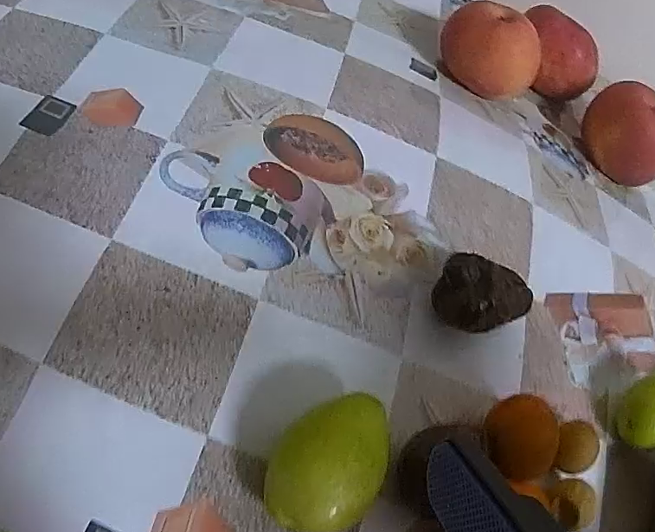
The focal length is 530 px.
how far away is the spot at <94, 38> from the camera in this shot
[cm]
Estimated at 26.0 centimeters.
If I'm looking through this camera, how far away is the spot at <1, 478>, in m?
0.143 meters.
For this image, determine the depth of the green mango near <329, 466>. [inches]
The green mango near <329, 466> sits about 6.1 inches away.
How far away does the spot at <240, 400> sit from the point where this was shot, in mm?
Its depth is about 190 millimeters.
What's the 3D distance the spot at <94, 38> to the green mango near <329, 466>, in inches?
10.0 inches
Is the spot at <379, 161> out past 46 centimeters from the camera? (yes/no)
no
